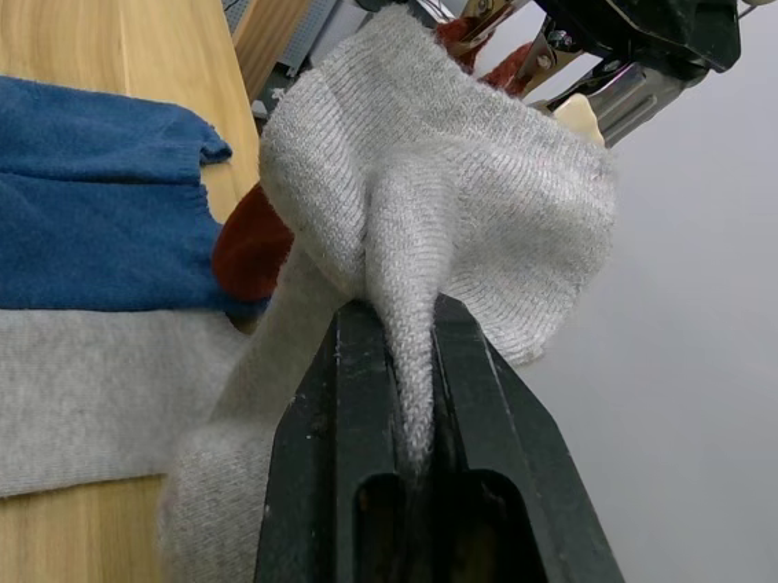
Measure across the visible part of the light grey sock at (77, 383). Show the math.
True size ≈ 7.5 cm
Endpoints: (77, 312), (77, 483)
Apparent size = 483 − 312 = 171 px
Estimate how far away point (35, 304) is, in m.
0.240
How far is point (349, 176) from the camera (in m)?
0.098
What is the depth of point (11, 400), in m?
0.209
